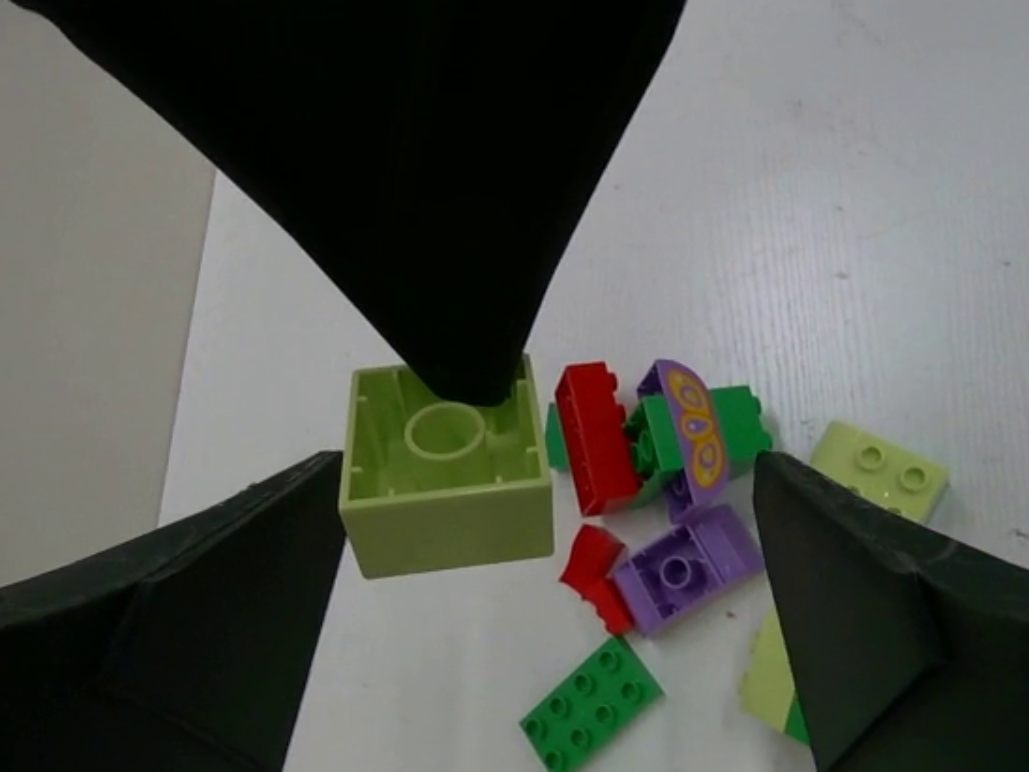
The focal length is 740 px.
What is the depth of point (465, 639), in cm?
36.9
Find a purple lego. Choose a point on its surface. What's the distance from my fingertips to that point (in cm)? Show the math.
Where the fingertips would meet: at (546, 468), depth ≈ 14.9 cm
Purple lego: at (709, 555), depth ≈ 30.1 cm
Ahead = object depth - fingertip depth = 30.1 - 14.9 = 15.2 cm
Right of the fingertips ≈ 6.1 cm
Down from the fingertips ≈ 5.2 cm
Distance = sqrt(ahead^2 + right^2 + down^2) = sqrt(15.2^2 + 6.1^2 + 5.2^2) = 17.2 cm
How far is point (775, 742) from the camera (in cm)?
29.2
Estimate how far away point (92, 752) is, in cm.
7.2
